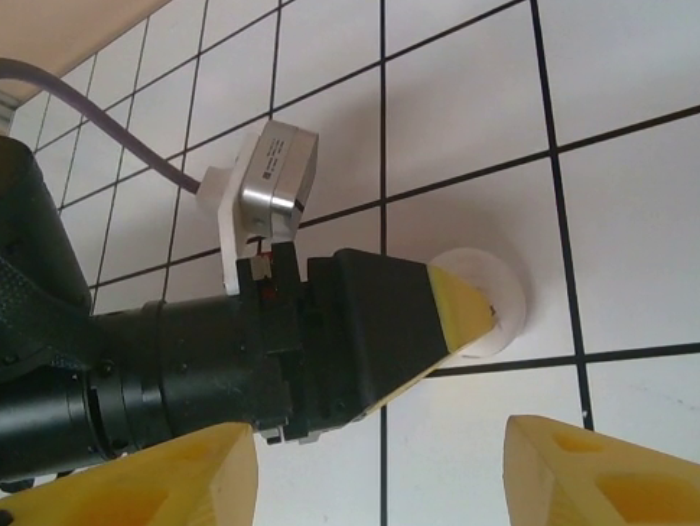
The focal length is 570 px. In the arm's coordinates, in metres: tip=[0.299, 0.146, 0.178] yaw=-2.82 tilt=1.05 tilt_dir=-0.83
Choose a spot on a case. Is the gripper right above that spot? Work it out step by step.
Case: at (508, 295)
Where the gripper would land: (631, 486)
Offset right in the image ~ -0.034 m
Offset up in the image ~ 0.080 m
Image right, in the arm's axes = (cos(yaw), sin(yaw)) = (cos(-2.82), sin(-2.82)) = (-0.949, -0.316)
Image up, in the arm's axes = (-sin(yaw), cos(yaw)) = (0.316, -0.949)
Move = offset right * image right + offset up * image up = -0.034 * (-0.949, -0.316) + 0.080 * (0.316, -0.949) = (0.058, -0.065) m
New position = tip + move = (0.299, 0.146) + (0.058, -0.065) = (0.357, 0.081) m
Distance to move = sqrt(0.058**2 + (-0.065)**2) = 0.087 m
Lined up (within 0.02 m)? 0.087 >= 0.02, so no
